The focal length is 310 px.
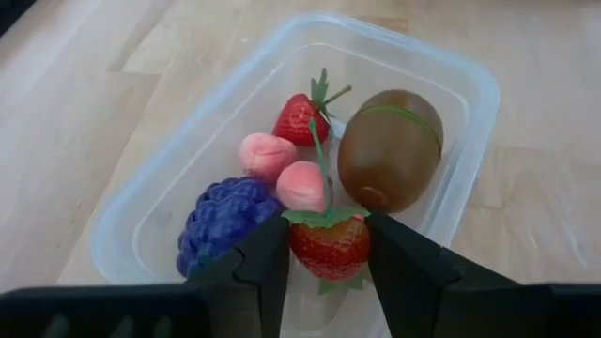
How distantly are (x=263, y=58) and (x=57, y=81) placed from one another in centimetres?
17.1

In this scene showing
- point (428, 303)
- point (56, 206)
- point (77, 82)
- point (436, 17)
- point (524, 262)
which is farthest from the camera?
point (436, 17)

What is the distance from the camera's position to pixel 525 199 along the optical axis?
17.3 centimetres

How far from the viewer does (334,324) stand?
145mm

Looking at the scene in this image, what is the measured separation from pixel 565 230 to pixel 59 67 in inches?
14.53

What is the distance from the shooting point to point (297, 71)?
0.217m

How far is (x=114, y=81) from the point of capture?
0.768 feet

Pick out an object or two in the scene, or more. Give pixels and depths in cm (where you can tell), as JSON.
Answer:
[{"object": "red toy strawberry", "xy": [329, 246], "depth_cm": 9.4}, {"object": "tupperware", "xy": [451, 70]}, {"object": "brown kiwi", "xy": [390, 148], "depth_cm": 14.2}]

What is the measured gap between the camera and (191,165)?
0.632 feet

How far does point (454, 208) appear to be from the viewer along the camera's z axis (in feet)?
0.564

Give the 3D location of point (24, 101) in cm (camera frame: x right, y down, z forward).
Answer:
(-20.8, -5.2, 22.5)

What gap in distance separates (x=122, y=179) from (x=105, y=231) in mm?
34

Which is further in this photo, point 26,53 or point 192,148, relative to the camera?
point 26,53

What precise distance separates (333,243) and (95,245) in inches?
5.80

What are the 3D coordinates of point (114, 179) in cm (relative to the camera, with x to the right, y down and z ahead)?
(-11.9, 0.5, 19.0)

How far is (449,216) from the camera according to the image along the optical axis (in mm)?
170

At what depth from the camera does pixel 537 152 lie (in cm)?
18.9

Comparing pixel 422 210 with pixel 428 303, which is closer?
pixel 428 303
